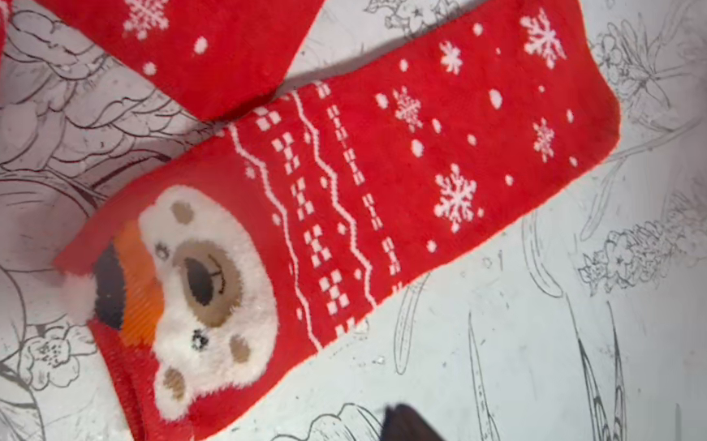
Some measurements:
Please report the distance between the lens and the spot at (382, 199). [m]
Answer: Approx. 0.215 m.
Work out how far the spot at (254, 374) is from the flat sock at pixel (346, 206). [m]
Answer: Approx. 0.063 m.
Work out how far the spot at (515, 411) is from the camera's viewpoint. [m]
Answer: Approx. 0.266 m.
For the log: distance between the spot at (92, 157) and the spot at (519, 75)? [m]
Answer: Approx. 0.180 m.
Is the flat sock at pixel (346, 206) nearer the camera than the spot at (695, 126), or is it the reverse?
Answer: The flat sock at pixel (346, 206).
